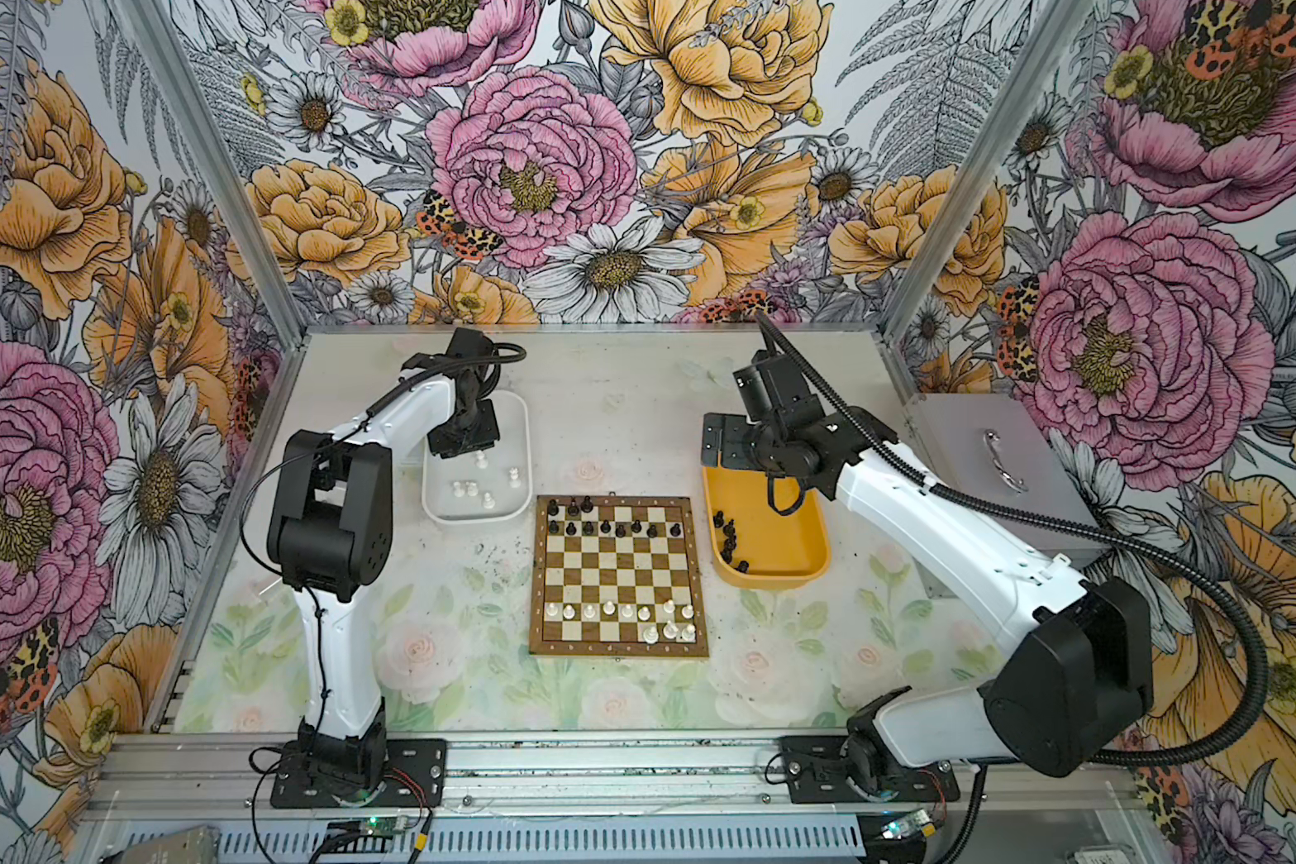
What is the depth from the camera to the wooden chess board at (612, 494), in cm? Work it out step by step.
Opposite edges: (538, 495), (687, 494)
True size ≈ 23.2 cm
Size in the image = √((687 − 538)² + (495 − 494)²) = 149 px
Focal length ≈ 630 px
Distance from the camera = focal length × true size ÷ size in the image = 630 × 23.2 ÷ 149 = 98.1 cm
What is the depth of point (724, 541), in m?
0.947
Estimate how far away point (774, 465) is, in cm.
66.5
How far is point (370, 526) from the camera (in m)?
0.544
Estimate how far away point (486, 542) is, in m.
0.951
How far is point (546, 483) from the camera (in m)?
1.022
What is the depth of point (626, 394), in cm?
114.7
